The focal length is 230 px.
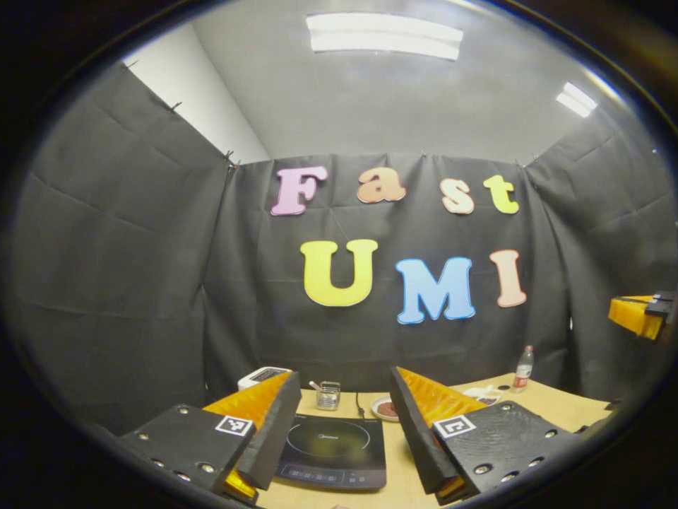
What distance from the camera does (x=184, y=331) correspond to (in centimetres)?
78.5

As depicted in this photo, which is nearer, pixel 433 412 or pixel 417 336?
pixel 433 412

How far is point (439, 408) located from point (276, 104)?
2.734 m

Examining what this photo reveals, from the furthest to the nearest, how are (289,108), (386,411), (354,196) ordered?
1. (289,108)
2. (354,196)
3. (386,411)

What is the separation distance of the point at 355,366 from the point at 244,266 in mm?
742

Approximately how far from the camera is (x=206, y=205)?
108.8 cm

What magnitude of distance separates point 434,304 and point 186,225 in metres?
1.255

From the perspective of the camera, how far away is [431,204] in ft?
3.558

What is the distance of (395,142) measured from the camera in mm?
2375

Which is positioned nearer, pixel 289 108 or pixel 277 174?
pixel 277 174

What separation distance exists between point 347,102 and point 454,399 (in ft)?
8.580

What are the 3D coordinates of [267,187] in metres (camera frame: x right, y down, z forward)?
(-0.416, -0.438, 1.209)

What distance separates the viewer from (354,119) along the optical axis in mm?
2106

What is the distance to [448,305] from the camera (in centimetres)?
91.8

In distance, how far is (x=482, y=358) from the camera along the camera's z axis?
2.669 ft

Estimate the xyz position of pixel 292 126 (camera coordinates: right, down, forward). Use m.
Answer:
(-0.560, -1.698, 2.204)

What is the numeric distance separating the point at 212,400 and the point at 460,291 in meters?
1.379

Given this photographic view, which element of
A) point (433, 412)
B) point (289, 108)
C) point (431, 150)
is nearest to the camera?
point (433, 412)

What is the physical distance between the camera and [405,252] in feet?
3.308

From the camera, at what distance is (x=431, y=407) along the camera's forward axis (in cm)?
8.2

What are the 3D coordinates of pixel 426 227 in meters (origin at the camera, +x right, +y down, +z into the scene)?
(0.425, -0.149, 1.039)

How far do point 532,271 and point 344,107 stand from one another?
7.855 ft
